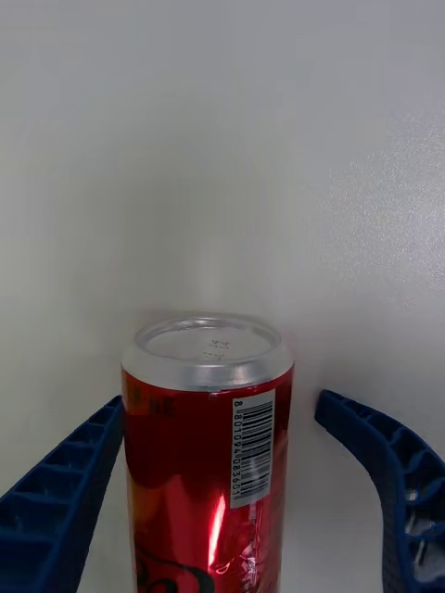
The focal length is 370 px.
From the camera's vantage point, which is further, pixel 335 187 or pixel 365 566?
pixel 365 566

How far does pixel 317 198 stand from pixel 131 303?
0.08 metres

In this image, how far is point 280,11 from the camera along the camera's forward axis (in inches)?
4.45

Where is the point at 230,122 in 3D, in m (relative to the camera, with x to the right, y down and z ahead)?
(0.003, -0.060, 0.123)

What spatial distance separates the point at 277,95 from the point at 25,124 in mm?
99

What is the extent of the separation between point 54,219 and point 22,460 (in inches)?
4.79

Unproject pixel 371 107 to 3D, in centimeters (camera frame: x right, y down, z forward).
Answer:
(4.7, -5.9, 11.2)

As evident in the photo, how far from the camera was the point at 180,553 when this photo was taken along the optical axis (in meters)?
0.10

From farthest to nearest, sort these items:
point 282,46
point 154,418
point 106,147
point 106,147 > point 282,46 > point 154,418

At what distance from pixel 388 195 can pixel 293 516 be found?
0.425ft

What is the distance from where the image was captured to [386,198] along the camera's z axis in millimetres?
116

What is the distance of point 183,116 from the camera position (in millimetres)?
127

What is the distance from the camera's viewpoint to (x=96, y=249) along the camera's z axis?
0.15 metres

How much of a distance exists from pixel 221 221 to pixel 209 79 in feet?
0.16

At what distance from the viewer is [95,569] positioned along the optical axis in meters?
0.18

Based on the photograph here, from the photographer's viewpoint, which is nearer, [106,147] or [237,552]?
[237,552]

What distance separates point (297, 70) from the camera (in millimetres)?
115

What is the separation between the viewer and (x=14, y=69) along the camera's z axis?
0.455 ft

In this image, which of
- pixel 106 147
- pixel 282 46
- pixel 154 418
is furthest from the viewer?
pixel 106 147

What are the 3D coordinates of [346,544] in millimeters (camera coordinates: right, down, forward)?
(50, 100, 145)

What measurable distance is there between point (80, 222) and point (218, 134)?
65mm

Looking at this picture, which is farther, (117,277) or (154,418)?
(117,277)

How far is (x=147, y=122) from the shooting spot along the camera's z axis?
130mm
